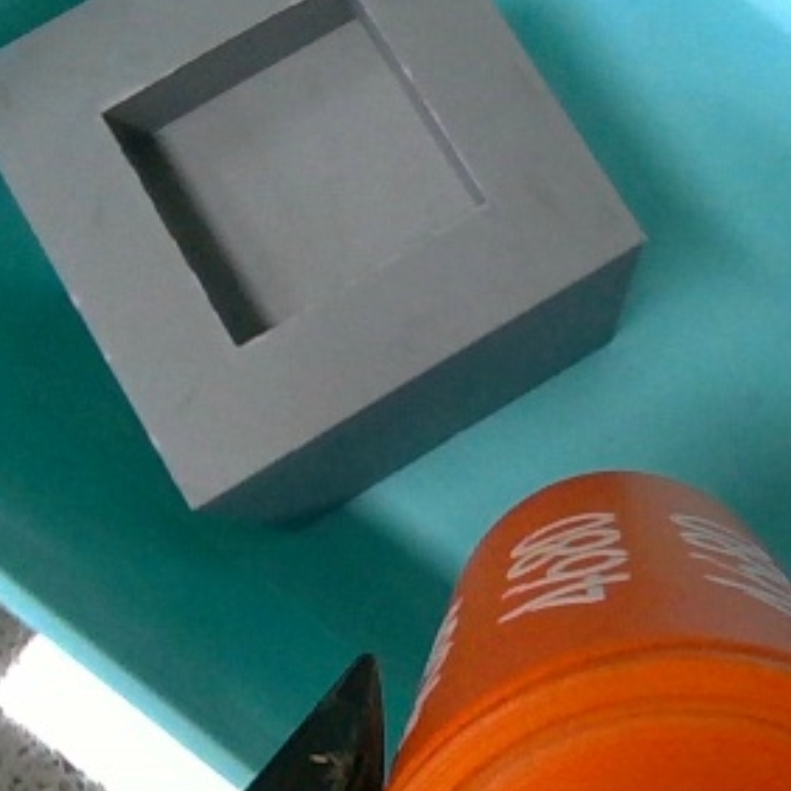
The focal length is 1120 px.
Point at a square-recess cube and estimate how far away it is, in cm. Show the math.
Location: (329, 222)
Endpoints: (88, 321), (535, 69)
Apparent size = √((535 − 88)² + (321 − 69)²) = 513 px
Real size ≈ 8.8 cm
Depth = focal length × real size ÷ apparent size = 1120 × 8.8 ÷ 513 = 19.2 cm
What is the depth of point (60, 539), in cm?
19.4
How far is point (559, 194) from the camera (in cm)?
19.2
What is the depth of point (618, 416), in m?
0.27
